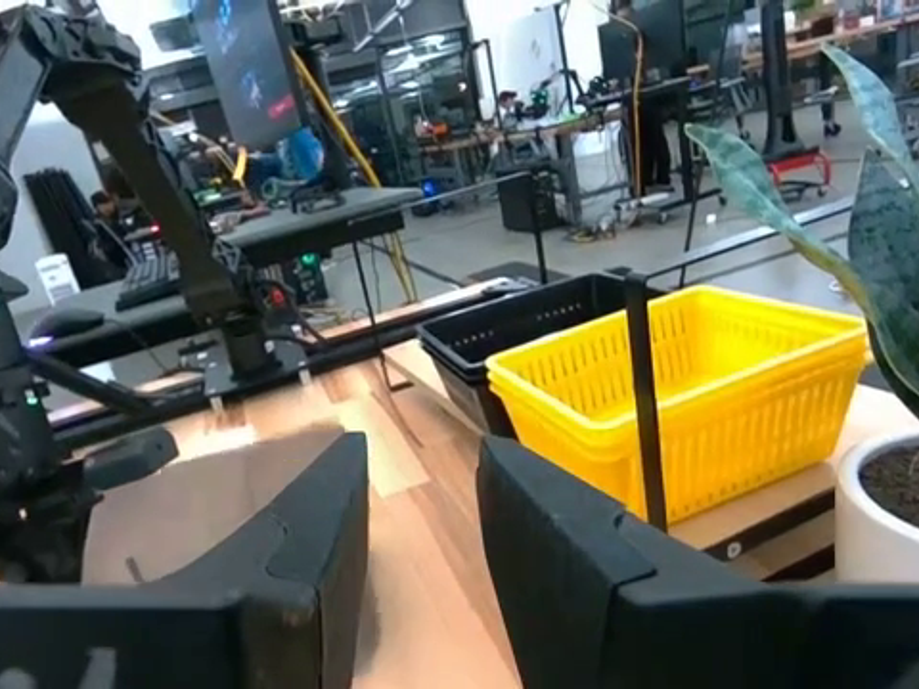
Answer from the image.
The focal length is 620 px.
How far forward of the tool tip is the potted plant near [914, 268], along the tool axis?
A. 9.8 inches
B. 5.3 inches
B.
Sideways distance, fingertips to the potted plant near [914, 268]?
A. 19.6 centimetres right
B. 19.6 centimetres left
A.
